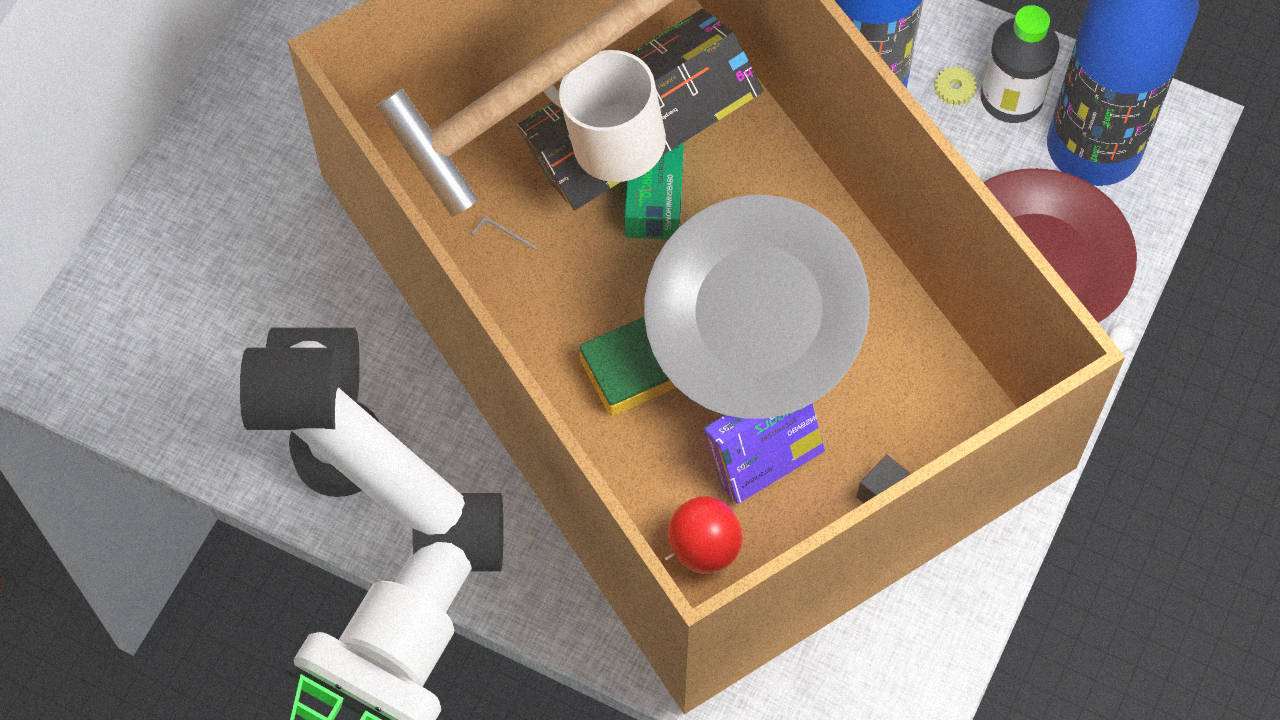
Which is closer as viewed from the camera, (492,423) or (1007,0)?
(492,423)

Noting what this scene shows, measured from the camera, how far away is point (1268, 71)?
2933 millimetres

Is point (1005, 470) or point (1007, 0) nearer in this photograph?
point (1005, 470)

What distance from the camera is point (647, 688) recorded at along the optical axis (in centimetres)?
185.8

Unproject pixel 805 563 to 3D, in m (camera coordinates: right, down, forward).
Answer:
(0.123, 0.151, 1.692)

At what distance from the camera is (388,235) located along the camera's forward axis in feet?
6.29

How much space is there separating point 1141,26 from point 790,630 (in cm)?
56.5

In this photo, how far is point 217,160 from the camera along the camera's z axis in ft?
6.80

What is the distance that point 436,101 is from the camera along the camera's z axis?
2.06 meters

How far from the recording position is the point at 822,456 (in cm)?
194.3

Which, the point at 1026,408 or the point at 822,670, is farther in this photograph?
the point at 822,670

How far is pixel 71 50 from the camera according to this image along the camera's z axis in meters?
1.88

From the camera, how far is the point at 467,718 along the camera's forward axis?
8.418ft

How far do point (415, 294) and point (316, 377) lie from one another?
0.31m

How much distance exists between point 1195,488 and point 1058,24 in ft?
2.17

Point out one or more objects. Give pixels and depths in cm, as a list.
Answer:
- bottle (1020, 66): 200.9 cm
- box (762, 449): 189.2 cm

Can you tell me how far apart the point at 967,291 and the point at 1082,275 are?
0.15 metres

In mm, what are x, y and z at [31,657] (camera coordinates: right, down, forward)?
(-695, 340, 2598)
